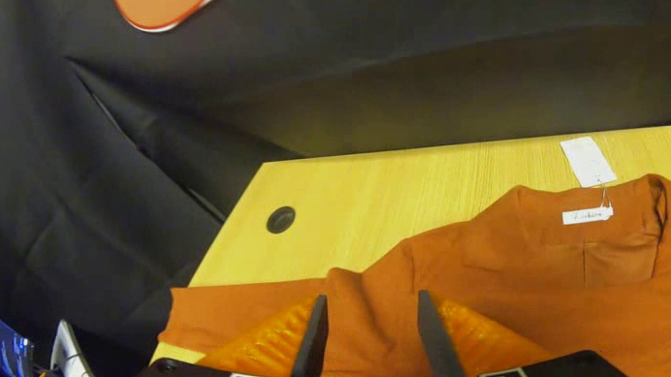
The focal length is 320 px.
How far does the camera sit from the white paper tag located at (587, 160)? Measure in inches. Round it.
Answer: The white paper tag located at (587, 160) lies at roughly 11 inches from the camera.
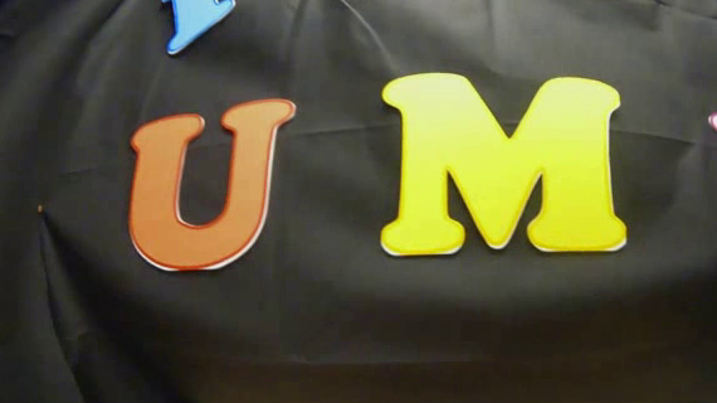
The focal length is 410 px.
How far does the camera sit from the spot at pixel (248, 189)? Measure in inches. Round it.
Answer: The spot at pixel (248, 189) lies at roughly 24 inches from the camera.
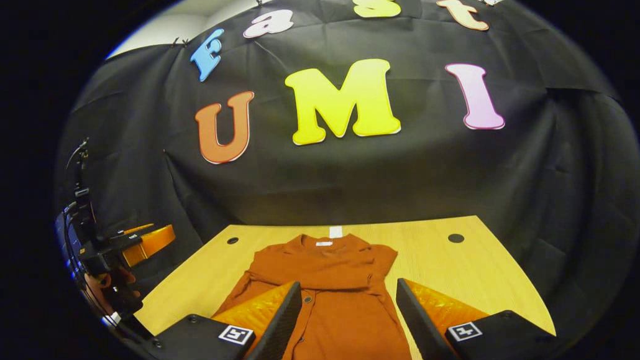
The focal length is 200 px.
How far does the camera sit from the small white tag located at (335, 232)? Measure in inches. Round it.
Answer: The small white tag located at (335, 232) lies at roughly 28 inches from the camera.
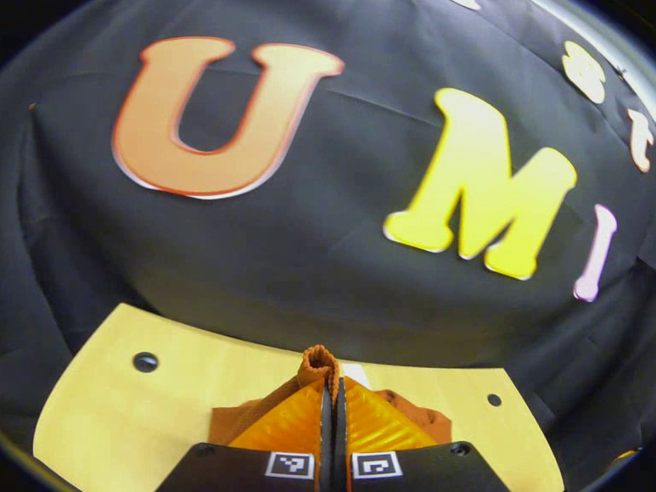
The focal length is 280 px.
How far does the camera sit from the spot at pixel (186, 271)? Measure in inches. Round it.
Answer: The spot at pixel (186, 271) lies at roughly 17 inches from the camera.
